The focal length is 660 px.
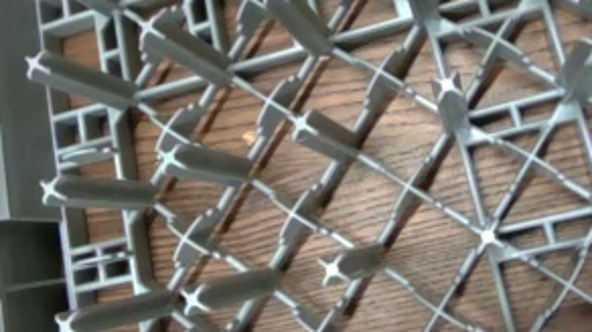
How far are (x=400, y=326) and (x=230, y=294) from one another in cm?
9.1

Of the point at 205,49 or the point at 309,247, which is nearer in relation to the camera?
the point at 205,49

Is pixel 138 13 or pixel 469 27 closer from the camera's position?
pixel 469 27

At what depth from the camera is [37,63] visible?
0.27m

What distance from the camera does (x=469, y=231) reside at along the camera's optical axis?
11.99 inches

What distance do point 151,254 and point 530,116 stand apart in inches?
7.90

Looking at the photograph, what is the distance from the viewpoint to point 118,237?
35.0cm

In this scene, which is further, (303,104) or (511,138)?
(303,104)

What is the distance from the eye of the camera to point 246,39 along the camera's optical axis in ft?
1.09

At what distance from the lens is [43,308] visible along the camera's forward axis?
33.1 centimetres

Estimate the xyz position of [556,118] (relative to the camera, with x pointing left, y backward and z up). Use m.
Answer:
(-0.115, -0.287, 0.021)

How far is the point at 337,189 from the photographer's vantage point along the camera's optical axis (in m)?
0.33

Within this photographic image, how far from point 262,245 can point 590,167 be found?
0.520ft

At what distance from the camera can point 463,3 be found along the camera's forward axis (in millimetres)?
302

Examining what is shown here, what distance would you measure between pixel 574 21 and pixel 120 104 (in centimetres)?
22.5

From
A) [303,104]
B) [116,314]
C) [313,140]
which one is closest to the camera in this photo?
[313,140]

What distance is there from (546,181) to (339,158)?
9.3 cm

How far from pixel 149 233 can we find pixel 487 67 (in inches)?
7.47

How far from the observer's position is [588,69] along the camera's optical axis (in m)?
0.23

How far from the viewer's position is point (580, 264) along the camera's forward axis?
0.28 metres

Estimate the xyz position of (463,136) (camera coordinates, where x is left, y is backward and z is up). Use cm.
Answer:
(-7.6, -29.8, 1.4)

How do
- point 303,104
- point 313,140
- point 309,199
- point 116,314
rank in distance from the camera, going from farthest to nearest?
point 303,104, point 309,199, point 116,314, point 313,140

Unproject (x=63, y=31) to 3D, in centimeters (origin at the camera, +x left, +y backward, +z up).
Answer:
(13.0, -36.6, 7.6)
